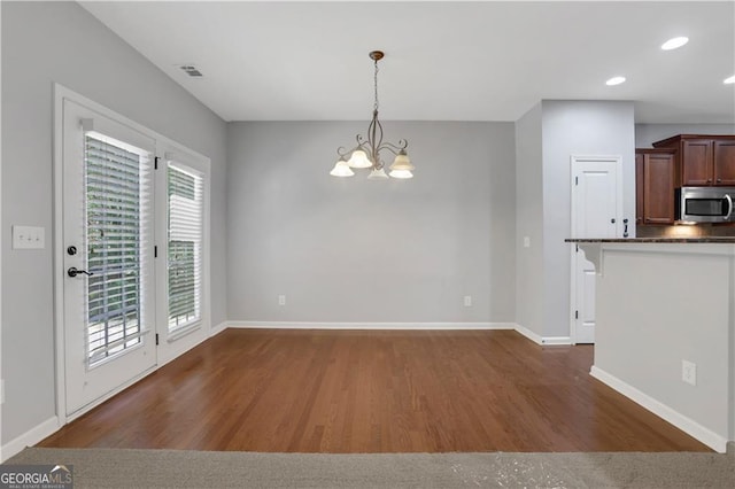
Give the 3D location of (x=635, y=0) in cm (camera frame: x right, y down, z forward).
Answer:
(180, -164, 226)

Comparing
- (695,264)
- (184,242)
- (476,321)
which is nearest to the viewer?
(695,264)

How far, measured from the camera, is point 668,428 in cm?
213

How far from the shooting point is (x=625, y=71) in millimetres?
3189

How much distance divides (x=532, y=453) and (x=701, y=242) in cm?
155

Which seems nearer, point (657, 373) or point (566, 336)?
point (657, 373)

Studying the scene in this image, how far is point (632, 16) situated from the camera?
241 cm

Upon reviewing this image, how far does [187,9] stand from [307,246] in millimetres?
2817

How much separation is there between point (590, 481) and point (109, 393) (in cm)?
316

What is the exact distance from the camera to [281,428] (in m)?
2.11

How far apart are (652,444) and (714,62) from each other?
336cm

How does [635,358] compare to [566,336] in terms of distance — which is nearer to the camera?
[635,358]

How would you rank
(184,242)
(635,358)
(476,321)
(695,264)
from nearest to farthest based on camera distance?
(695,264) → (635,358) → (184,242) → (476,321)

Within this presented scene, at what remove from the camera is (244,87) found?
355 centimetres

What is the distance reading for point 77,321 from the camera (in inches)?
87.9

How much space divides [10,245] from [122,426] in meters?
1.26

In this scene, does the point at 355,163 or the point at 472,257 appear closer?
the point at 355,163

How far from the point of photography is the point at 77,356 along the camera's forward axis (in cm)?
223

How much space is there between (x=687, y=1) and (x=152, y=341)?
16.1 feet

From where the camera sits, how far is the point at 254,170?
460cm

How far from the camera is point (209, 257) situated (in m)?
4.12

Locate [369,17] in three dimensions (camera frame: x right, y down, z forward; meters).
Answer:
(0.01, -1.63, 2.41)

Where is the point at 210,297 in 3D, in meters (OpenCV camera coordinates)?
(-1.96, 0.67, 4.19)
